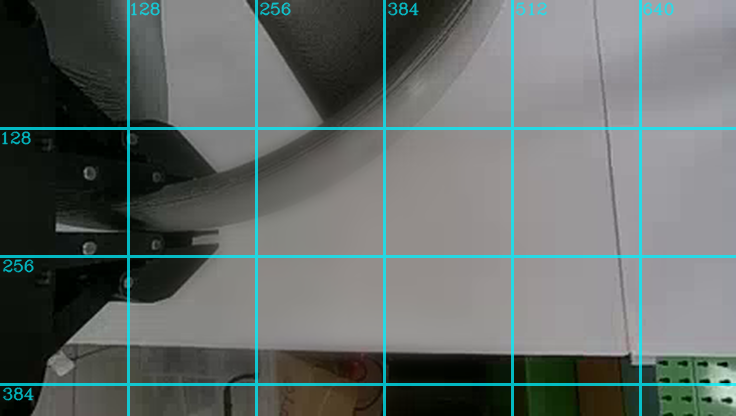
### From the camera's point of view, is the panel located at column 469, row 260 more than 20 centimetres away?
yep

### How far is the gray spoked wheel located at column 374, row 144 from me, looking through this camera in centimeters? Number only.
11.5

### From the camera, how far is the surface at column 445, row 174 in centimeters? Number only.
38.5

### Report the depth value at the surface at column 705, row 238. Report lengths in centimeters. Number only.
33.5

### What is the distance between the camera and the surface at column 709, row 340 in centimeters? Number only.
32.8

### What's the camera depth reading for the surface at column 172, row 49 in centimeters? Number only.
45.7

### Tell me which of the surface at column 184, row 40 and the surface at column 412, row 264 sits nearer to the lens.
surface at column 412, row 264

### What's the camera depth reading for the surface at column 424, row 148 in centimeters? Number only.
39.1

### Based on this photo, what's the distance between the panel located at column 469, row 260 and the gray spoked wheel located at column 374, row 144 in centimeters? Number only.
28.6

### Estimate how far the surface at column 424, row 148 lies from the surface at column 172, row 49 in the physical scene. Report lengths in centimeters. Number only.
33.5

